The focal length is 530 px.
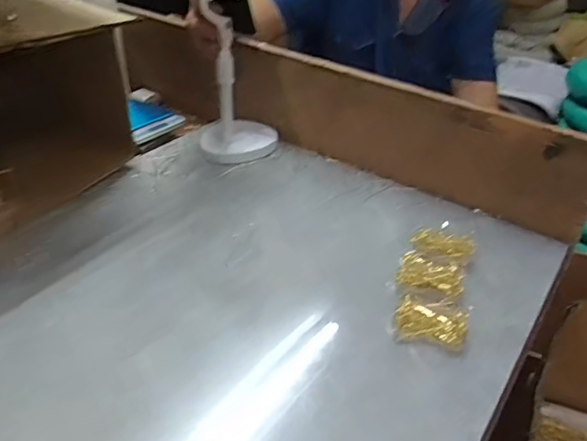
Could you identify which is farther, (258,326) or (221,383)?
(258,326)

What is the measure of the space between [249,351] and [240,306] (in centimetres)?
6.7

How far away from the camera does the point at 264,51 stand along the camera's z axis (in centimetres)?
82.7

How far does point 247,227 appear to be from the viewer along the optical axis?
2.253 feet

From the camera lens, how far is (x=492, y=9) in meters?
1.25

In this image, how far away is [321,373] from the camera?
482 millimetres

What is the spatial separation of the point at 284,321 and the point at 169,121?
480 millimetres

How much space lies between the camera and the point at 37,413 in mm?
467

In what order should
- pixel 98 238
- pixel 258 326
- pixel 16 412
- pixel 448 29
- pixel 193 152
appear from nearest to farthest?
1. pixel 16 412
2. pixel 258 326
3. pixel 98 238
4. pixel 193 152
5. pixel 448 29

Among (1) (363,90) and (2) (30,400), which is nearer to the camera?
(2) (30,400)

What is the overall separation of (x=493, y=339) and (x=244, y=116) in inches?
22.07

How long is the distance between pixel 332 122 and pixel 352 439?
516 millimetres

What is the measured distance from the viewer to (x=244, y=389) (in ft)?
1.56

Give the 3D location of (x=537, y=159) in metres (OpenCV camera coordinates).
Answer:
(0.305, -0.076, 0.637)

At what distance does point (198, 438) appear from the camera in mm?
438

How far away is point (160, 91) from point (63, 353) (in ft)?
2.07

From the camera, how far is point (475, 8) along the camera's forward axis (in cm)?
123.8

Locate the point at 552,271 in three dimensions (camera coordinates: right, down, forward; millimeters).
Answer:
(311, 61, 611)

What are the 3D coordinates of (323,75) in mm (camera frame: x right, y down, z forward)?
(46, -218, 790)

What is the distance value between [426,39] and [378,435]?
1058 millimetres

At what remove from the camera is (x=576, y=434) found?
2.340ft

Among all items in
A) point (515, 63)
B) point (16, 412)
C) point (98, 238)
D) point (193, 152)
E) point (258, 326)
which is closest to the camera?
point (16, 412)

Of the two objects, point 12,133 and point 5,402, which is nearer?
point 5,402
